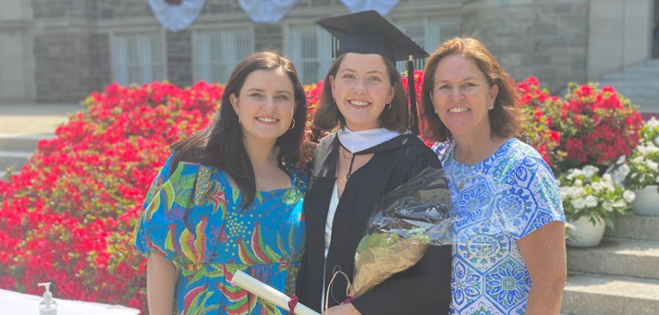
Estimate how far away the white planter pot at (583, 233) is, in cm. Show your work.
Opposite edges: (566, 237), (603, 237)
True size ≈ 25.3 cm
Apparent size = 603 - 566 = 37 px
Focal length ≈ 630 px
Depth = focal length * true size / apparent size = 630 * 25.3 / 37 = 430.8 cm
